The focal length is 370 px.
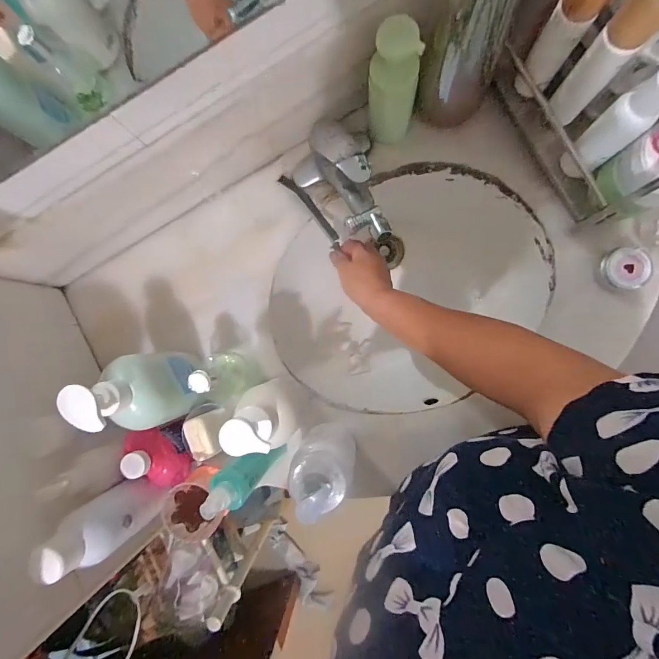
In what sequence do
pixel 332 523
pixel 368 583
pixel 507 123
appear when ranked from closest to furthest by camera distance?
pixel 368 583
pixel 507 123
pixel 332 523

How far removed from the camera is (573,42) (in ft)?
1.337

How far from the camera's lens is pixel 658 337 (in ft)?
2.141

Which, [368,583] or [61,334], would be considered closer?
[368,583]

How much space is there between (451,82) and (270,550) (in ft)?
4.671

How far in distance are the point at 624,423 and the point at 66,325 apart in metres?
0.669

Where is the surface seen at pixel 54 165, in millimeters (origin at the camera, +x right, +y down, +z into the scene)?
(-285, -170, 380)

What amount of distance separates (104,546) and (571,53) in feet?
2.415

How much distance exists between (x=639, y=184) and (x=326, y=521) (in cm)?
142.9

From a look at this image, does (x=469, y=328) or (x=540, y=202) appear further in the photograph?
(x=540, y=202)

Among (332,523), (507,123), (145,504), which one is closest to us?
(145,504)

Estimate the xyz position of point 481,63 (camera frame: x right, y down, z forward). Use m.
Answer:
(0.176, -0.309, 0.426)

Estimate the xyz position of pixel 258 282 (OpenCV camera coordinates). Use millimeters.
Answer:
(-109, -71, 561)

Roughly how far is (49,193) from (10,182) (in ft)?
0.137

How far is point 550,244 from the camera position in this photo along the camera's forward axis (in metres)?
0.520

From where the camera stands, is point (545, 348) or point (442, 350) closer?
point (545, 348)

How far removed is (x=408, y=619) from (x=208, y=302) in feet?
1.518

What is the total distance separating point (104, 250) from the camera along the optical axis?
56.6 cm

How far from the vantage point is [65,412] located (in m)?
0.339

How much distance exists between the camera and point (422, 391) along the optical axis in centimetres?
58.6

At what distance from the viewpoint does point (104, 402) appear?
37.5 centimetres

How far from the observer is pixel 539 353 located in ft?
1.068

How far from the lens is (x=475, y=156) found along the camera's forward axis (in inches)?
21.06
